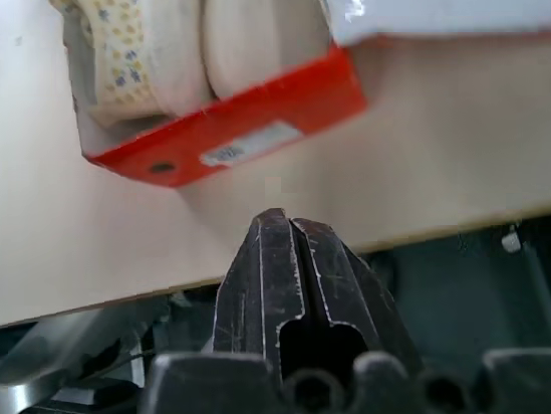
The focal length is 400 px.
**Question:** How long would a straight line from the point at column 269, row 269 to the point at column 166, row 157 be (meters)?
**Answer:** ~0.137 m

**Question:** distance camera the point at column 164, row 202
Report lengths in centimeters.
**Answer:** 23.5 cm from the camera.

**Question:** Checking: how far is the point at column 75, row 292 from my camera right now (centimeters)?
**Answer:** About 28.2 cm.

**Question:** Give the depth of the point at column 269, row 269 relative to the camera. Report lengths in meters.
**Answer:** It's 0.067 m away.

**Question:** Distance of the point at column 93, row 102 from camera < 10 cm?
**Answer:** no

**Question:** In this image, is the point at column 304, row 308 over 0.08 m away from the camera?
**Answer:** no

